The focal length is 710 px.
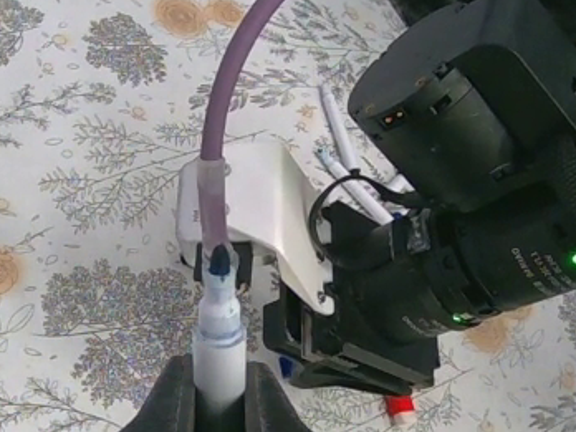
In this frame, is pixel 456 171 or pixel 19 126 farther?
pixel 19 126

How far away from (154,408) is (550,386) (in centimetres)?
46.5

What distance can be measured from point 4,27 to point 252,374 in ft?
1.349

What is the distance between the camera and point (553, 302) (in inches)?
21.91

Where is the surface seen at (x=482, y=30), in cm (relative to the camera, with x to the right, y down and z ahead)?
(6.0, -5.8, 23.4)

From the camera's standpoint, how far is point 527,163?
253 millimetres

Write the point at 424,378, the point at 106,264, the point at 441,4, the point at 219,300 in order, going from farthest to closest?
1. the point at 441,4
2. the point at 106,264
3. the point at 424,378
4. the point at 219,300

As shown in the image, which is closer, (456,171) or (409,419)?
(456,171)

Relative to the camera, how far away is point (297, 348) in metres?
0.314

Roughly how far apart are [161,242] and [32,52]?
155mm

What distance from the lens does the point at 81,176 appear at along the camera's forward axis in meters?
0.435

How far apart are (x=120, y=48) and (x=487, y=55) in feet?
1.071

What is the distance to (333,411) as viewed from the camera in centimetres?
42.8

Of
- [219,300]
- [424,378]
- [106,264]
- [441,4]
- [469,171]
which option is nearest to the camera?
[219,300]

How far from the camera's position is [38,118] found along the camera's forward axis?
0.442 metres

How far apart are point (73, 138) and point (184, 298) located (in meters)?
0.125

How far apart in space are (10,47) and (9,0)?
0.039 metres

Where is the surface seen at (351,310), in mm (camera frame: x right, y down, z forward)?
(28, 43, 320)

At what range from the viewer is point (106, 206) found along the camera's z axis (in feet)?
1.416

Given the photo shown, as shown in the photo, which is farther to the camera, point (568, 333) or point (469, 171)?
point (568, 333)

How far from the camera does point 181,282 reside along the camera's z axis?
428 mm

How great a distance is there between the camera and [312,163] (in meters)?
0.521

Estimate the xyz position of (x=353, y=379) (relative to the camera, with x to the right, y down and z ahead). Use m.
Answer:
(0.035, 0.089, 0.383)
